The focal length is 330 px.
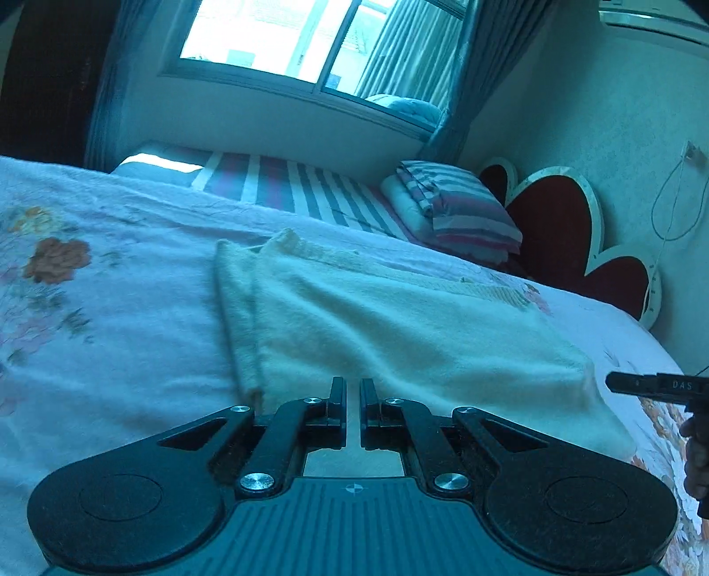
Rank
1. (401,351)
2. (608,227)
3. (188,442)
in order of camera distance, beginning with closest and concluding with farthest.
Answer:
(188,442)
(401,351)
(608,227)

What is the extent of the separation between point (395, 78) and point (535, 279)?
8.201 feet

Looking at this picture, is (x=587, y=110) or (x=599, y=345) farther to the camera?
(x=587, y=110)

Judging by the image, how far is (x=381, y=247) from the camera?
40.4 cm

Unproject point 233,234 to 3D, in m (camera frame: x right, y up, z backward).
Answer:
(-0.117, 0.071, -0.301)

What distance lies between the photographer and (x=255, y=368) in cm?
17.4

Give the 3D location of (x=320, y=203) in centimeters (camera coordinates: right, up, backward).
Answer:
(-13.7, 43.1, -131.6)

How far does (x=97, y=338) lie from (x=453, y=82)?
2.05 metres

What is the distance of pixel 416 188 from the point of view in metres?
1.47

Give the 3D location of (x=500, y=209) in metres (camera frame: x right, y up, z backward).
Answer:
(0.685, 0.457, -1.392)

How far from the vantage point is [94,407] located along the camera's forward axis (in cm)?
12.5

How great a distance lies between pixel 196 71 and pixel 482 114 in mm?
1663

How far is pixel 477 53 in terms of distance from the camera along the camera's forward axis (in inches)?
54.47

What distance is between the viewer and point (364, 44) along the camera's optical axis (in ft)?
7.99

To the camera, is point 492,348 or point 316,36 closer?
point 492,348

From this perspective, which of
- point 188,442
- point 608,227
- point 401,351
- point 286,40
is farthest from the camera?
point 286,40

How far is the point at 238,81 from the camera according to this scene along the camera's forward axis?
134.9 centimetres

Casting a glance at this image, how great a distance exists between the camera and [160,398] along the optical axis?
0.15 meters

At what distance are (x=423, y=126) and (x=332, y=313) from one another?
6.395 ft

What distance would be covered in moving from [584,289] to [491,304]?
122.5cm

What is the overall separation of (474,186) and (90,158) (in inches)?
76.91

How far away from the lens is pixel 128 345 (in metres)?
0.16
